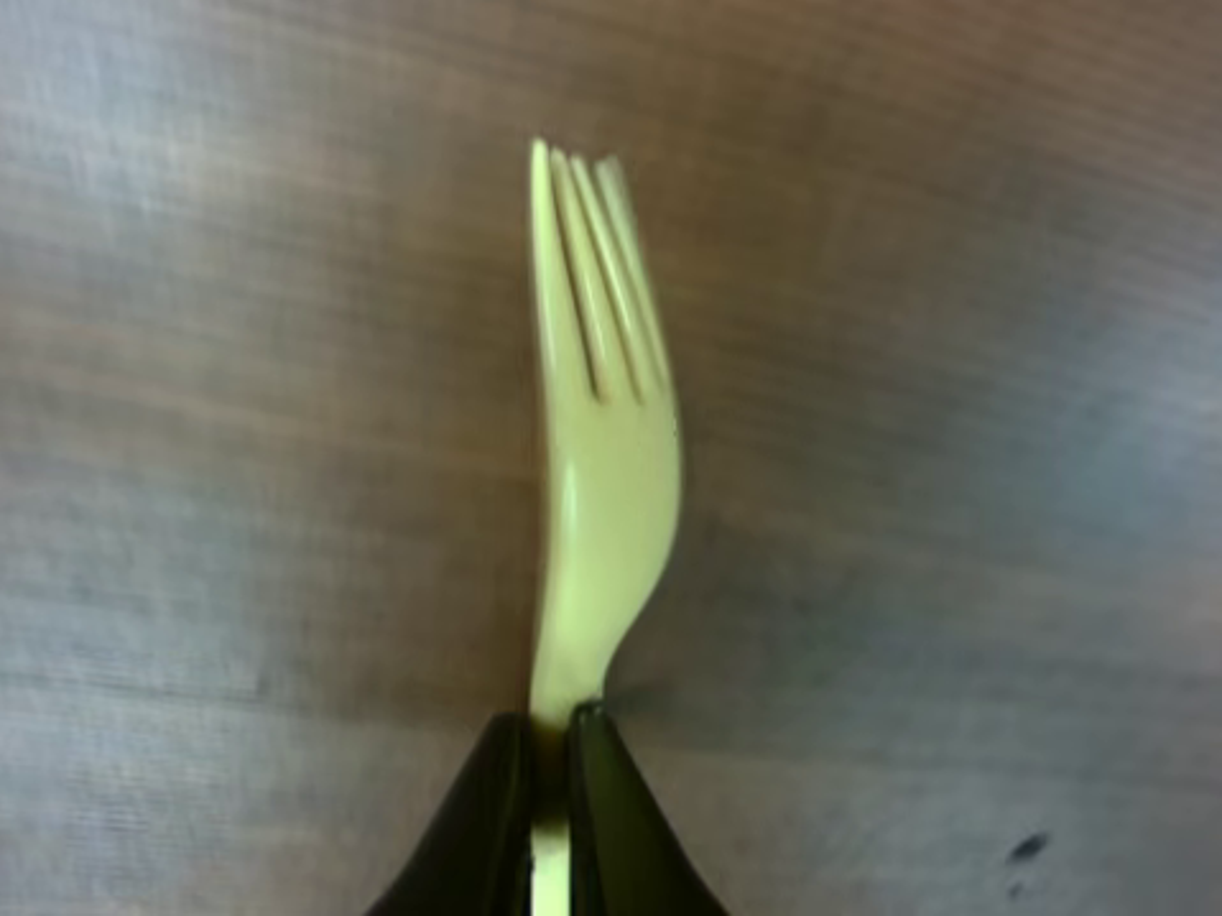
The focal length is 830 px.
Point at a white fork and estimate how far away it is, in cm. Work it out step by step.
Pixel: (603, 358)
Edges: (605, 162), (605, 672)
Size in pixels = 672 - 162 = 510 px
Physical size ≈ 6.1 cm
Depth = focal length · physical size / size in pixels = 830 · 6.1 / 510 = 9.9 cm
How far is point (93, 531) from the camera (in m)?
0.095
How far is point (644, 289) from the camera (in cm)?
9.4
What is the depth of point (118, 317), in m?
0.089
